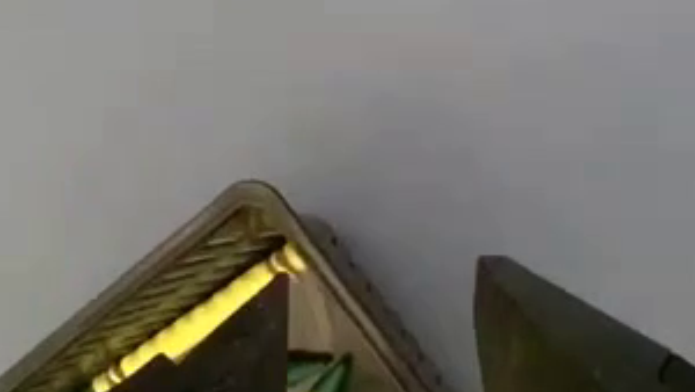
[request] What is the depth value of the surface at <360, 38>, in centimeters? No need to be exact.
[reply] 19 cm from the camera.
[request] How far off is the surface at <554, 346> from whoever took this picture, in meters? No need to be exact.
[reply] Looks like 0.08 m.
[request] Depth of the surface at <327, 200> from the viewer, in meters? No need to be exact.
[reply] About 0.20 m.
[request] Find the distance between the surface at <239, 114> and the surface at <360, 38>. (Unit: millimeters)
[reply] Around 39 mm.
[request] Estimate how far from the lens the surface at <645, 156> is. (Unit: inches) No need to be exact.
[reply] 7 in, roughly.
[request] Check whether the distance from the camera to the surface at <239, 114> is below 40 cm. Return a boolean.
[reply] True
